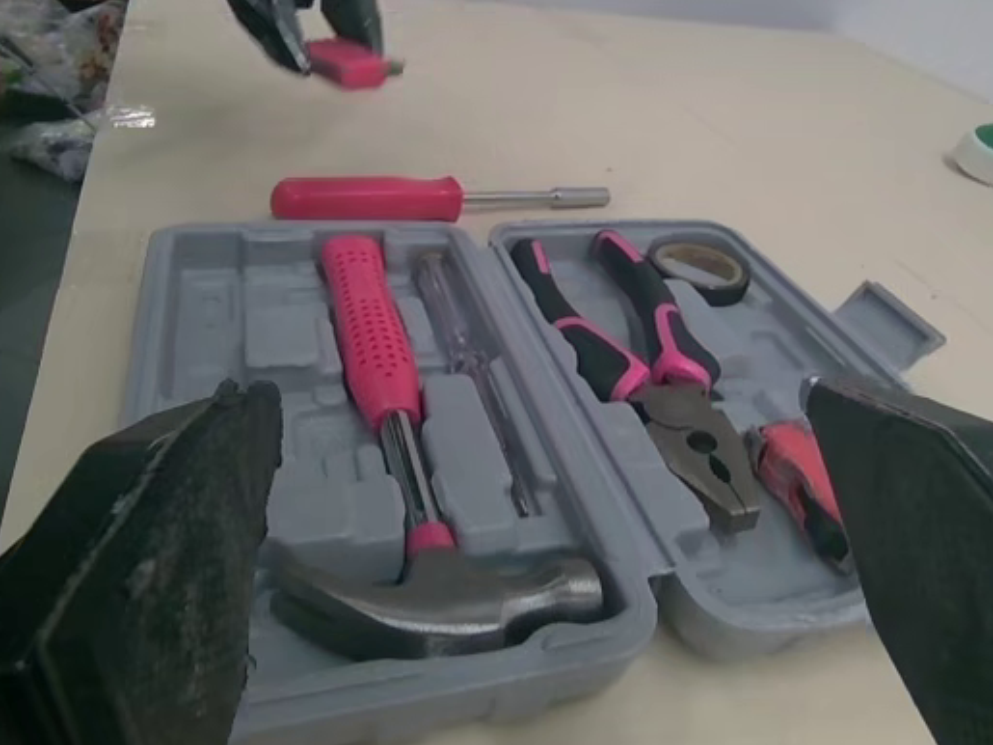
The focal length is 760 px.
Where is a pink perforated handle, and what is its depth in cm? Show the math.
Location: (376, 358)
Endpoints: (338, 339), (401, 324)
Size in pixels = sqrt((401 - 338)^2 + (339 - 324)^2) = 65 px
True size ≈ 2.1 cm
Distance = focal length * true size / size in pixels = 760 * 2.1 / 65 = 24.6 cm
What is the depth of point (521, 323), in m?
0.262
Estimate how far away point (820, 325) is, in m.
0.290
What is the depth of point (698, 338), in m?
0.273
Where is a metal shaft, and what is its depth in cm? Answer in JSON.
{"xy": [565, 195], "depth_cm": 38.8}
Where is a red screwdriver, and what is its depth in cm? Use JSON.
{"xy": [348, 195], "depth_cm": 33.2}
